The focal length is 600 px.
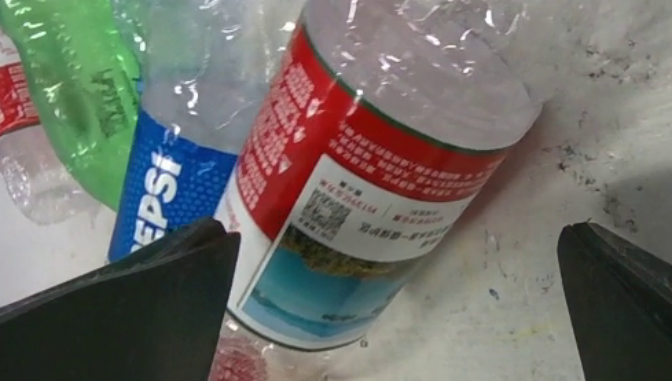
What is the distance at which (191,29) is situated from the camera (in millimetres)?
233

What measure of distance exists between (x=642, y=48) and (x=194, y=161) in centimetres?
14.8

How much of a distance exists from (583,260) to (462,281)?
0.223 ft

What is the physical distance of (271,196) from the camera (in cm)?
15.4

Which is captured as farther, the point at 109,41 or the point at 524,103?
the point at 109,41

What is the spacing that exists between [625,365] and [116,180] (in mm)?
250

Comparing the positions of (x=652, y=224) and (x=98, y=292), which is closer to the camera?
(x=98, y=292)

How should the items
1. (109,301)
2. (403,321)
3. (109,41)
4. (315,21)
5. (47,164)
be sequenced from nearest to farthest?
(109,301) < (315,21) < (403,321) < (109,41) < (47,164)

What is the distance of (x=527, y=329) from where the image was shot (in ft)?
0.581

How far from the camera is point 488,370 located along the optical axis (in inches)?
7.55

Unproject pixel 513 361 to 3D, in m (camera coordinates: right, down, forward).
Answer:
(0.056, 0.053, 0.184)

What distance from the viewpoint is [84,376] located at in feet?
0.286

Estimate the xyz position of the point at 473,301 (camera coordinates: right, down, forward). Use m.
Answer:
(0.045, 0.036, 0.192)

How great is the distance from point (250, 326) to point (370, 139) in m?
0.080

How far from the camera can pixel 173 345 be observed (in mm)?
118

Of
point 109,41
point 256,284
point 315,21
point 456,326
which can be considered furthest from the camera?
point 109,41

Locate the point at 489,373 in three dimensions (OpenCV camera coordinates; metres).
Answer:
(0.050, 0.059, 0.192)

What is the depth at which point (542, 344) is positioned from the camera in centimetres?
17.4

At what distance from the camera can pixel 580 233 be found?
0.431 feet

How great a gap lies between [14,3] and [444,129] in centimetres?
24.4

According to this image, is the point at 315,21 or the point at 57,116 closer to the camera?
the point at 315,21

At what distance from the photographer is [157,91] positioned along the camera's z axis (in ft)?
0.714

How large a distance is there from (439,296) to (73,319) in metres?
0.136
